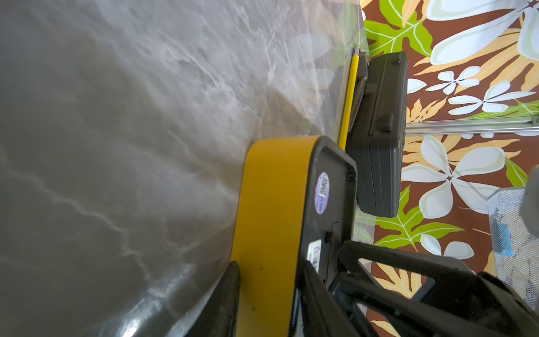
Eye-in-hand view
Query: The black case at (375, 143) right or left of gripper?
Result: right
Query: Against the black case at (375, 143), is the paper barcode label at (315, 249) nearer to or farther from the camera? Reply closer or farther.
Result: closer
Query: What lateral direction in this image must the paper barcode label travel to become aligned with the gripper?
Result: left
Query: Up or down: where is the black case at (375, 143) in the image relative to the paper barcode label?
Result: up
